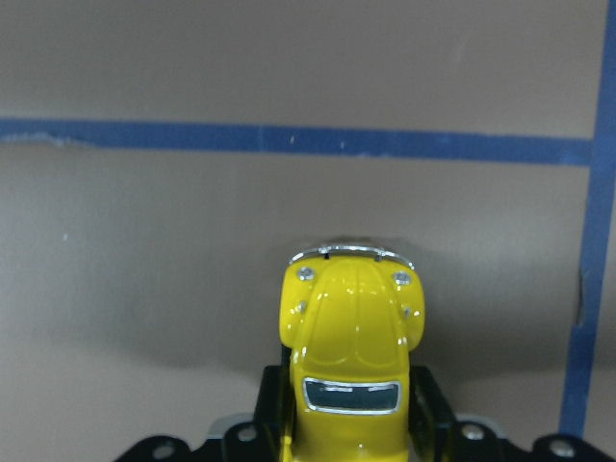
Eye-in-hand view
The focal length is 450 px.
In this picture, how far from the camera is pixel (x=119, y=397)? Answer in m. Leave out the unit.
0.168
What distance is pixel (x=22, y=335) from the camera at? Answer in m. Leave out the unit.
0.164
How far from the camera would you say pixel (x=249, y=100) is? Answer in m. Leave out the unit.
0.154
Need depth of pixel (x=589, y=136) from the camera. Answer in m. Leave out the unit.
0.157
